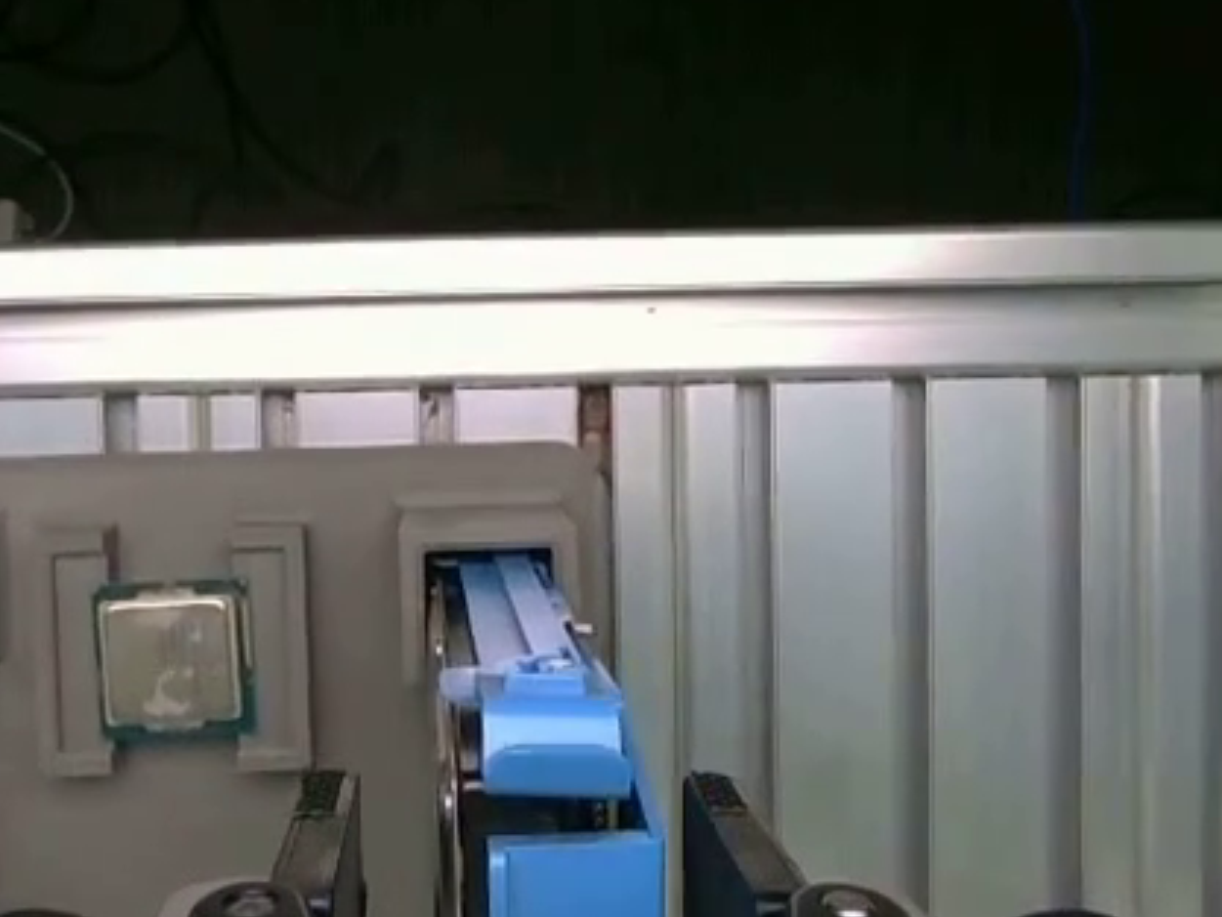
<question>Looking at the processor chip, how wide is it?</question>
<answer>Edge to edge, the processor chip spans 0.034 metres.</answer>
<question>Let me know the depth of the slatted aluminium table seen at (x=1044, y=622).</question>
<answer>Seen from the camera, the slatted aluminium table lies at a depth of 0.294 metres.</answer>
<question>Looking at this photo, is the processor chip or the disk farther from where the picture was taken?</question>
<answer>Given the processor chip and the disk, the farther one from the lens is the processor chip.</answer>
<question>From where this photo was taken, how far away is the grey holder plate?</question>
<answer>Looking through the camera, the grey holder plate is about 0.284 metres away.</answer>
